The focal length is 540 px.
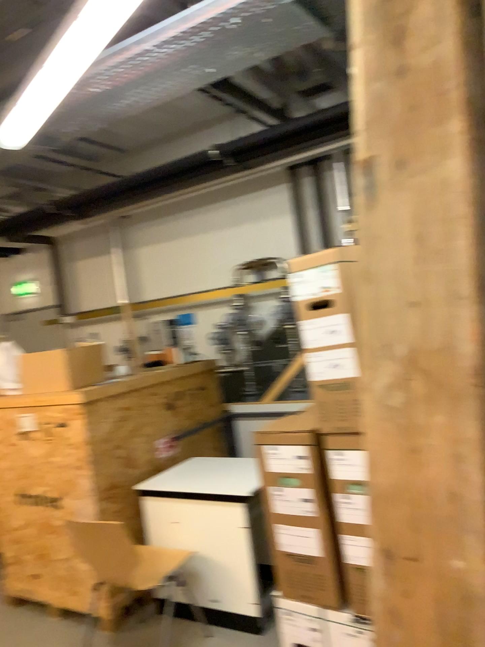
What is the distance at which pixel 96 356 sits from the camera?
3.43m

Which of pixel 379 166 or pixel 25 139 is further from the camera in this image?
pixel 25 139

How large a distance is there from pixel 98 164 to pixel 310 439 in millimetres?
3423

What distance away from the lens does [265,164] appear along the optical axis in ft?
13.0

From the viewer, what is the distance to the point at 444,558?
3.25ft

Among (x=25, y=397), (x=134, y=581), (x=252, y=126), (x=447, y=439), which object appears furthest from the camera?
(x=252, y=126)

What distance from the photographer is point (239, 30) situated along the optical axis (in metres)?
2.25

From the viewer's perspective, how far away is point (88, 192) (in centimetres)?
436

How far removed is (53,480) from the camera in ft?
10.3

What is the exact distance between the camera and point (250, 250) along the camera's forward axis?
478cm

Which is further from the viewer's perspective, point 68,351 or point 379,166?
point 68,351

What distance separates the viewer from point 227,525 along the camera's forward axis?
2.80 metres

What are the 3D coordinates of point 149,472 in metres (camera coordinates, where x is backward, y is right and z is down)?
(-3.38, -0.58, 0.98)

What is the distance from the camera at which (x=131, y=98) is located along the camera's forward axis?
9.25 feet

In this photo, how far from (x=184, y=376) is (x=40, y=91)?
200cm

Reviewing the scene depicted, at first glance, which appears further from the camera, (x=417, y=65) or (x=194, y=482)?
(x=194, y=482)

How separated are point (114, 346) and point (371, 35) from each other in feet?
8.71

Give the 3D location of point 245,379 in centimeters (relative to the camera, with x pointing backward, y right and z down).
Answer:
(-403, 3, 47)

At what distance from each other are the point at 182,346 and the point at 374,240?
3503 millimetres

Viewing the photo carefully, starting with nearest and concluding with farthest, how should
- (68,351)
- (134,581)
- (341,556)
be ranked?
1. (341,556)
2. (134,581)
3. (68,351)

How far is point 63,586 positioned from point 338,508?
2101 mm

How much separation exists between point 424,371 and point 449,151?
0.43 metres

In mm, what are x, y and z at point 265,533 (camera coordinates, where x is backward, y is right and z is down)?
(-2490, 111, 1005)
